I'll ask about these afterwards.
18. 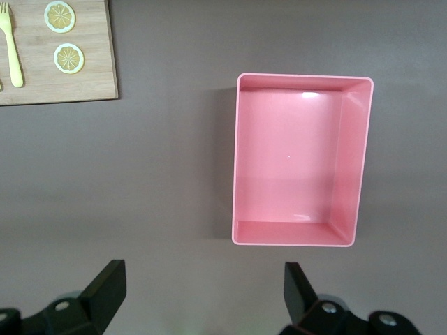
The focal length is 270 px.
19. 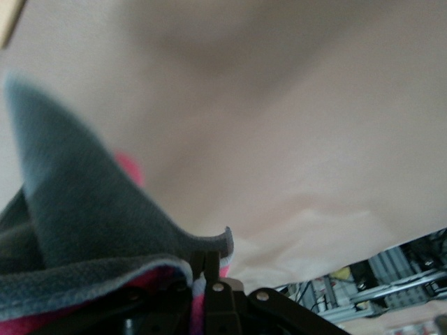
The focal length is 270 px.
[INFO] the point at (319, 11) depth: 29.0 cm
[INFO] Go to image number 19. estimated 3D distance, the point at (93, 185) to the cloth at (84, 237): 3.5 cm
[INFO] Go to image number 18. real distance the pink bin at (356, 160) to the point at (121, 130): 48.6 cm
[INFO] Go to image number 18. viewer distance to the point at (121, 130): 58.4 cm
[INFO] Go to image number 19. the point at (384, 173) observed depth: 48.6 cm
